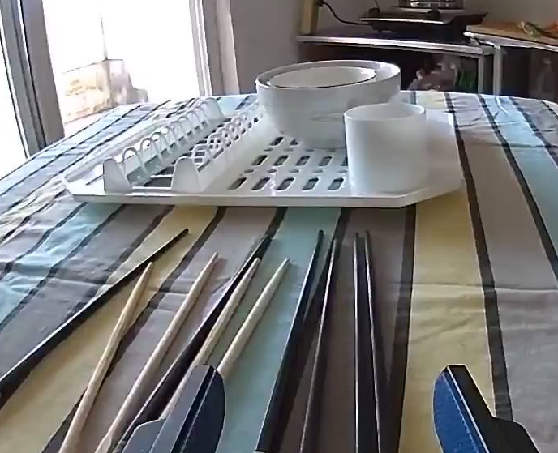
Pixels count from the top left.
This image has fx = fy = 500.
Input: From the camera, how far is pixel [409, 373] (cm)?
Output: 23.6 cm.
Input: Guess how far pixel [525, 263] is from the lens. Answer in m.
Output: The camera is 0.309 m from pixel [525, 263].
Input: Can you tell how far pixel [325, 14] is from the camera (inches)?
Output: That's 70.7 in.
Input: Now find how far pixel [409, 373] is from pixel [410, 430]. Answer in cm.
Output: 3.7 cm
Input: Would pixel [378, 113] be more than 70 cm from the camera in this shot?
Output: No.
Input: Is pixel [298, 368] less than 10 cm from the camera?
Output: No.
